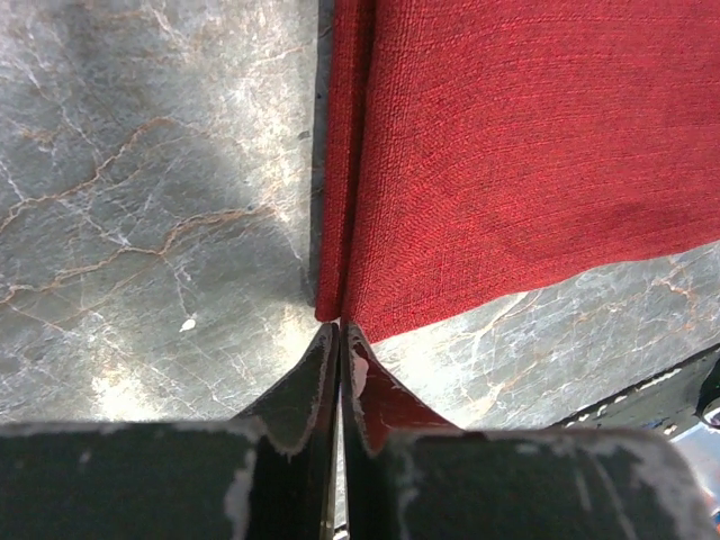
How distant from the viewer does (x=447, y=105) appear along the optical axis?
5.22 inches

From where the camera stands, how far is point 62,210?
105 millimetres

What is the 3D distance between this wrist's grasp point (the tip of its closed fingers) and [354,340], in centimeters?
2.8

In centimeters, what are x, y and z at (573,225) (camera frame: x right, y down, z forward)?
(8.1, -1.7, 18.8)

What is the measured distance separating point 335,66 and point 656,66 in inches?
4.58

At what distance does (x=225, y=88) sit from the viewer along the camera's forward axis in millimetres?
107

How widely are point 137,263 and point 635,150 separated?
0.570 feet

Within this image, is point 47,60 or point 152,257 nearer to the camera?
point 47,60

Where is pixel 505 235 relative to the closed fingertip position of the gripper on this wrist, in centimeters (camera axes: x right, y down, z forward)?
(5.8, -3.1, 2.3)

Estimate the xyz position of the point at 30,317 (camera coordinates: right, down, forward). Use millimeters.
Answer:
(-80, 12, 115)

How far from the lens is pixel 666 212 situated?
0.695ft

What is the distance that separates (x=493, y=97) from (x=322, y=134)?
0.052m

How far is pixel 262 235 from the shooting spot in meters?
0.132

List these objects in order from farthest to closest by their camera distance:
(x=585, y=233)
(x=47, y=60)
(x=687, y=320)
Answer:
(x=687, y=320) > (x=585, y=233) > (x=47, y=60)

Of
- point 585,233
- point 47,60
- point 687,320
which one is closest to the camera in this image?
point 47,60

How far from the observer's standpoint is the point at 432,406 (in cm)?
22.4

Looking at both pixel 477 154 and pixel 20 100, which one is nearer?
pixel 20 100

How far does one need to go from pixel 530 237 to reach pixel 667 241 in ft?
0.295

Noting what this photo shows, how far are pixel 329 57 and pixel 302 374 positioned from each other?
73 millimetres

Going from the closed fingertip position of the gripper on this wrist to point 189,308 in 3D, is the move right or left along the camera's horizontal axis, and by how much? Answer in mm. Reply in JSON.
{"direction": "left", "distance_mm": 41}

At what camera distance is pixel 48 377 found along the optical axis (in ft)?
0.412

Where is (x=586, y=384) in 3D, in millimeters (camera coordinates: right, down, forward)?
(134, 68, 291)

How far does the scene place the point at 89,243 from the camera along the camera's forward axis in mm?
112

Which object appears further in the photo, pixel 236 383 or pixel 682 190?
pixel 682 190

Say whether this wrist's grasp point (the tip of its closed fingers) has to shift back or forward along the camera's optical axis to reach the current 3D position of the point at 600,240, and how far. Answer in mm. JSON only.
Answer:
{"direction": "forward", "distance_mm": 51}

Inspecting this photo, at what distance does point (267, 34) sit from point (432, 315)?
0.107 metres

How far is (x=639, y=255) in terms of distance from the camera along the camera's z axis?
21.9cm
